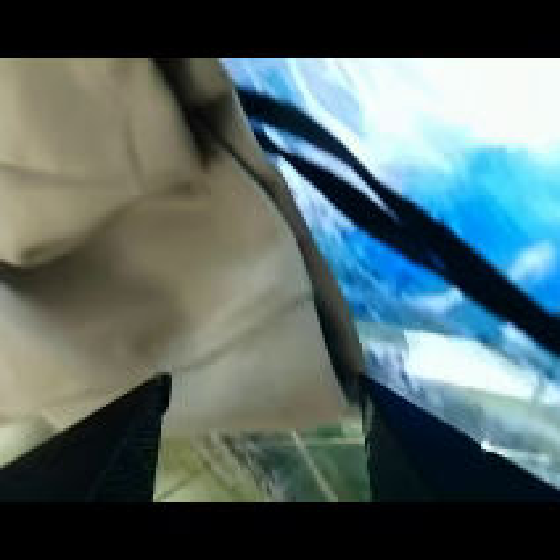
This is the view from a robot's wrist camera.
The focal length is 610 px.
Find the depth of the spot at pixel 143,373. (in cm) Format: JSON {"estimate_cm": 24.5}
Find the depth of the spot at pixel 159,416. (in cm) Format: JSON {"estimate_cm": 15.3}
Find the depth of the spot at pixel 426,442. (in cm) Format: JSON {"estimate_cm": 12.4}
Find the depth of the spot at pixel 394,447. (in cm) Format: JSON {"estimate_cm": 13.5}
Find the depth of the spot at pixel 402,410. (in cm) Format: JSON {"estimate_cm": 14.2}
